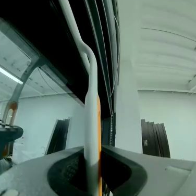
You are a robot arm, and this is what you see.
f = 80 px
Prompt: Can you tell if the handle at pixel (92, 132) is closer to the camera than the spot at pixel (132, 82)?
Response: Yes.

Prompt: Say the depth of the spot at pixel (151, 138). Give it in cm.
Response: Roughly 72.8 centimetres.

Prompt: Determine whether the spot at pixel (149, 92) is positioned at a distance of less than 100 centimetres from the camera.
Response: No.

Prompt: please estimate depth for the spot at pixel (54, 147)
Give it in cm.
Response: Roughly 86.9 centimetres.

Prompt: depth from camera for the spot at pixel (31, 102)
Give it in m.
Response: Roughly 2.447 metres.

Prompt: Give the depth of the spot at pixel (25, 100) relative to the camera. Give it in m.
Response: Roughly 2.575 metres.

